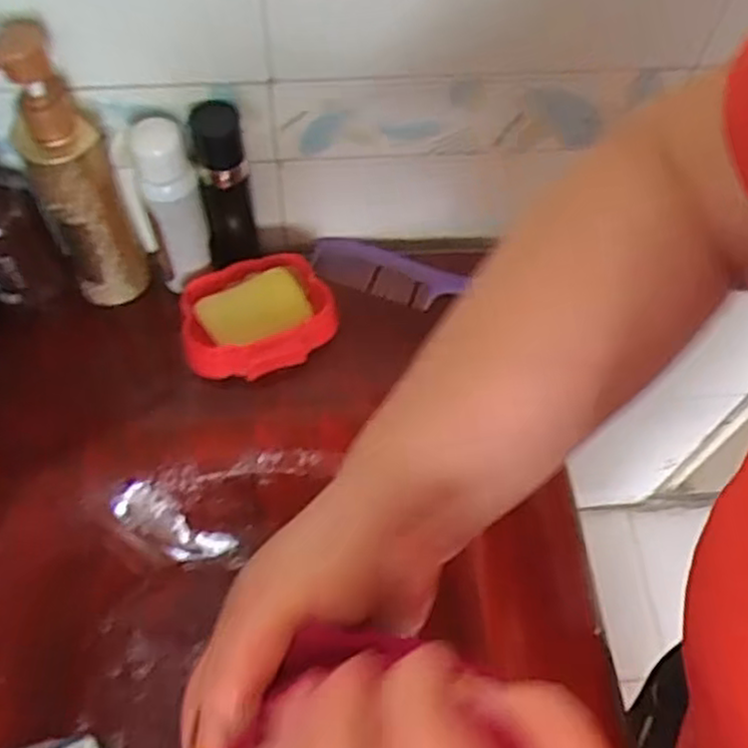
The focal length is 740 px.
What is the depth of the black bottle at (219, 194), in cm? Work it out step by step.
Opposite edges: (208, 99), (235, 262)
Physical size ≈ 12.7 cm
Apparent size = √((235 - 208)² + (262 - 99)²) = 165 px
Distance from the camera = focal length × physical size / apparent size = 740 × 12.7 / 165 = 57.0 cm
